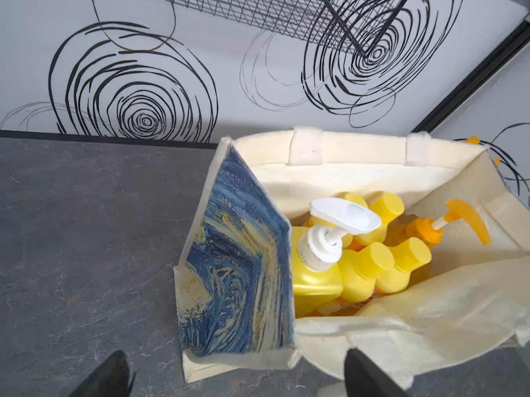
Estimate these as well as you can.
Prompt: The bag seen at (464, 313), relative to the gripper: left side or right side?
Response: Right

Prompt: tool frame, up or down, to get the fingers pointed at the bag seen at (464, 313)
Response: Down

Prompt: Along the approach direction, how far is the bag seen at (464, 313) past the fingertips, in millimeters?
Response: 109 mm

